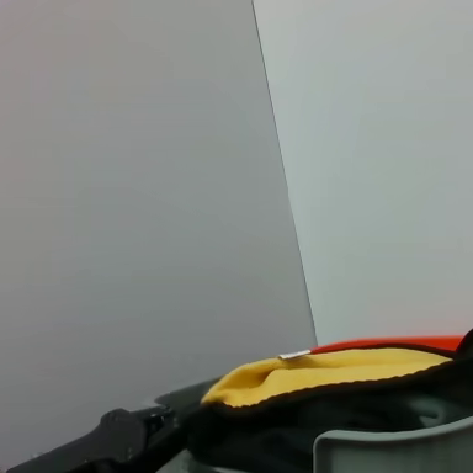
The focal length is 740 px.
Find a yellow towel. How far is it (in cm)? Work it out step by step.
Location: (261, 381)
Edge pixels: (209, 392), (420, 351)
Apparent size = sqrt((420 - 209)^2 + (392 - 351)^2) = 215 px
Real size: about 16.4 cm
Distance from the camera = focal length * real size / apparent size = 740 * 16.4 / 215 = 56.4 cm
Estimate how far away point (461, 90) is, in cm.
63.3
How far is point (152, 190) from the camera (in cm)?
80.4
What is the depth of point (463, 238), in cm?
66.0
